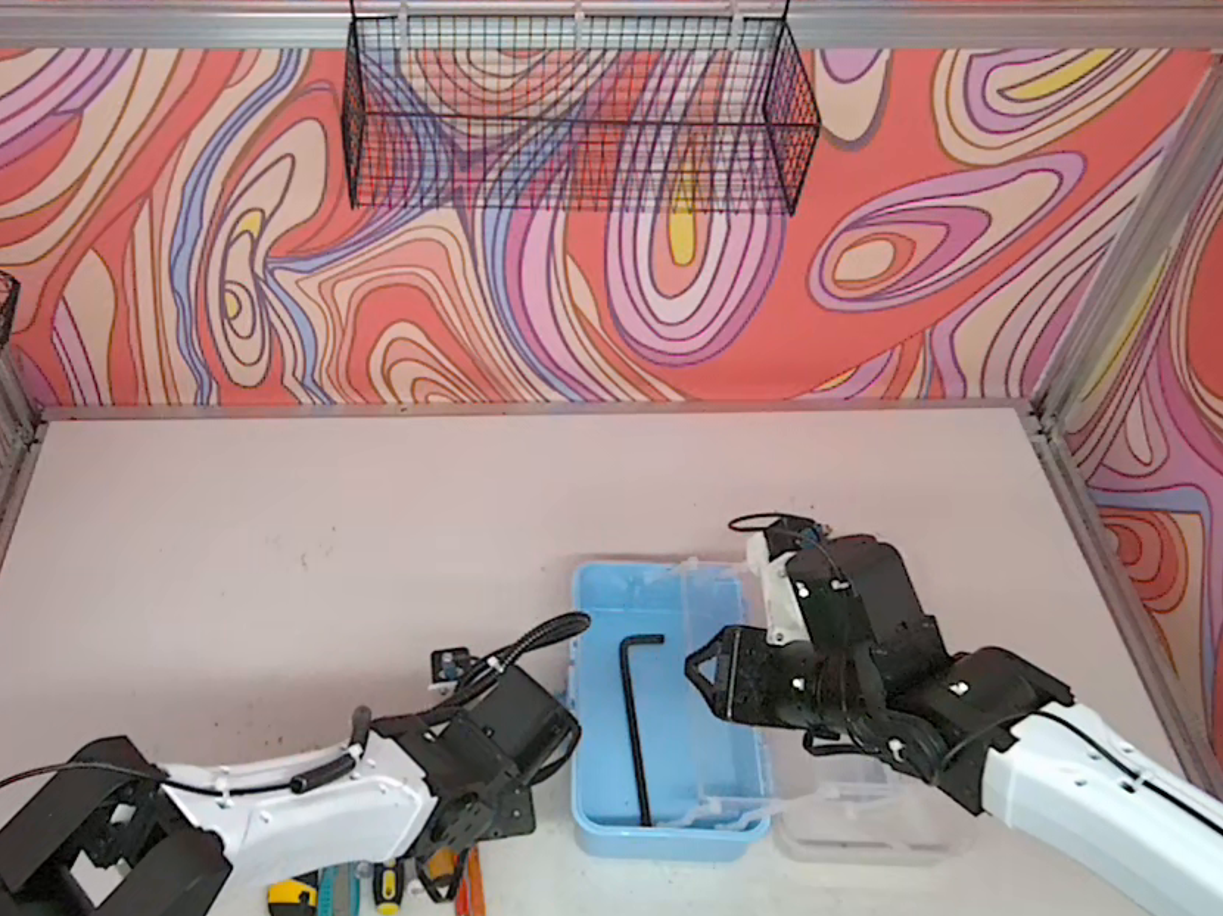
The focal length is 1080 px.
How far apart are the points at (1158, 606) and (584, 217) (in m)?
0.71
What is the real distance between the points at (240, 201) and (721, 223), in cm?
49.0
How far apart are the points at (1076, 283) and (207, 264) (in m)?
0.93
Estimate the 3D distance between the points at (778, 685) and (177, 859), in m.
0.42
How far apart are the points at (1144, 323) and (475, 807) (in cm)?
91.0
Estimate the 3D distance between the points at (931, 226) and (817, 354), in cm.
18.7
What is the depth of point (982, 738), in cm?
55.9
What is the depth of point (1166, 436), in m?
1.08
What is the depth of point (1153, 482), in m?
1.10
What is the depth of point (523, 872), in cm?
89.5
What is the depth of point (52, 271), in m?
1.14
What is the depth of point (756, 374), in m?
1.26
